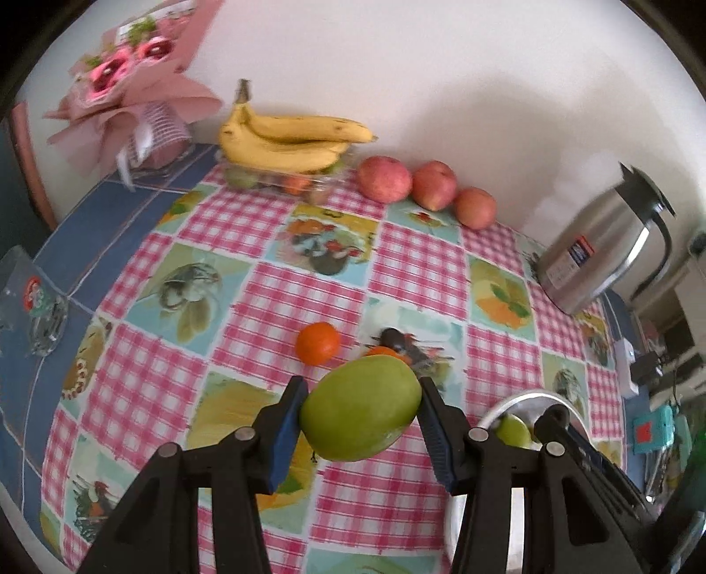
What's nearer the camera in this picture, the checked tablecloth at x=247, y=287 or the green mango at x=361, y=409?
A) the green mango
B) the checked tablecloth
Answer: A)
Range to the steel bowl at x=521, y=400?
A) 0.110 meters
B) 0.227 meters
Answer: B)
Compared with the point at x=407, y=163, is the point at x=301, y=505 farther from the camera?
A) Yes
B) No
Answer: B)
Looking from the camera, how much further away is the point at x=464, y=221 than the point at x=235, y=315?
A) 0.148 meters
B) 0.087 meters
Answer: A)
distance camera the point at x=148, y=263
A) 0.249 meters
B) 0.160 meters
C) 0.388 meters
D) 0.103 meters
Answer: A)
